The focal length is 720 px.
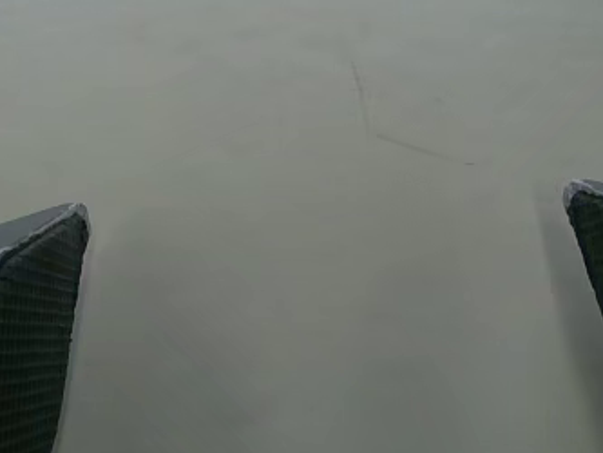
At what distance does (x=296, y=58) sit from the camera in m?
0.137

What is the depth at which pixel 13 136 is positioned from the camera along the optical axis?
12.3 centimetres

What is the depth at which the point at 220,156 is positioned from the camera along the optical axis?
12.2 cm

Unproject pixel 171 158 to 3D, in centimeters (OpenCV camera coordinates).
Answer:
(-2.2, -1.2, 12.1)

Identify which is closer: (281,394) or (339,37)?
(281,394)

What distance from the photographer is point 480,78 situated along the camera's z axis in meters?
0.134

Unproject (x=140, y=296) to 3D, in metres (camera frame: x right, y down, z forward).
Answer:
(-0.024, 0.010, 0.106)

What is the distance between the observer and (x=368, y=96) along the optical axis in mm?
131

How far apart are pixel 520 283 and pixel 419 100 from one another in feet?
0.129

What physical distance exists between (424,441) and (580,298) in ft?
0.107

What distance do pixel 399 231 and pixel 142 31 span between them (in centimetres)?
6.8

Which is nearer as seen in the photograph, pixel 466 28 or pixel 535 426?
pixel 535 426

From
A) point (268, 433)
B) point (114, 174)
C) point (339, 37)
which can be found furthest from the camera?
point (339, 37)

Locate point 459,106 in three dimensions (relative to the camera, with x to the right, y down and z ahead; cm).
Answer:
(2.9, -2.2, 13.0)

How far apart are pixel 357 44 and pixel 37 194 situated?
0.222 feet

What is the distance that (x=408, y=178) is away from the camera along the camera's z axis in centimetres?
12.0

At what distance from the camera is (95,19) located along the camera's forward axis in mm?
144

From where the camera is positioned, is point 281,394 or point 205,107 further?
point 205,107

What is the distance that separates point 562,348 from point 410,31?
7.0cm

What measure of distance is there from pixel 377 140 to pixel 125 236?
1.80 inches

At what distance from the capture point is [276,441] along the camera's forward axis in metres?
0.095

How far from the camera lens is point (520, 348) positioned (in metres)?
0.103

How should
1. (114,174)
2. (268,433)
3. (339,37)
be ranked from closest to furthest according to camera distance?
1. (268,433)
2. (114,174)
3. (339,37)
